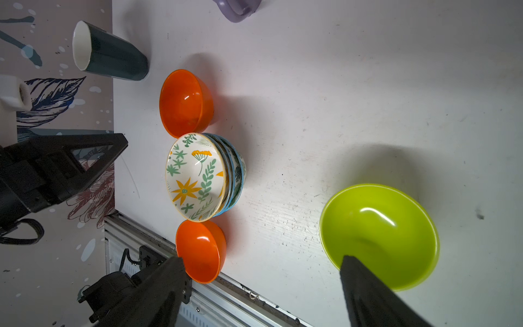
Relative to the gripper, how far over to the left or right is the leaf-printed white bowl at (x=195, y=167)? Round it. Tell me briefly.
11 centimetres left.
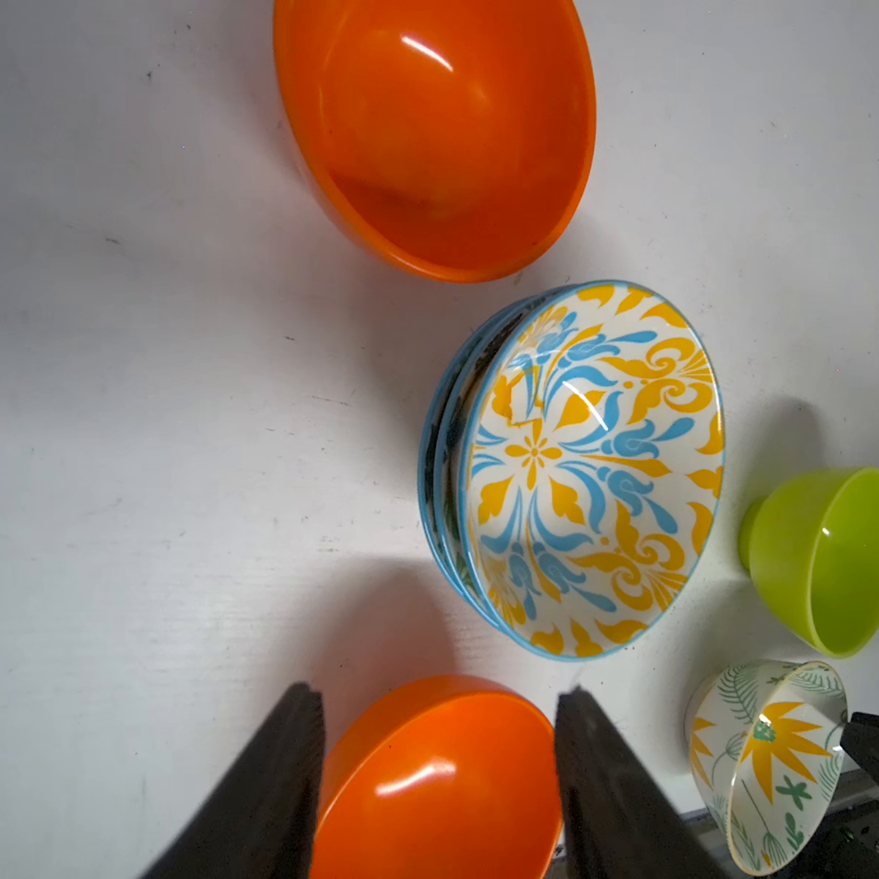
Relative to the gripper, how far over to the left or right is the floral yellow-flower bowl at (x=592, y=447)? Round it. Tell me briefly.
7 centimetres right.
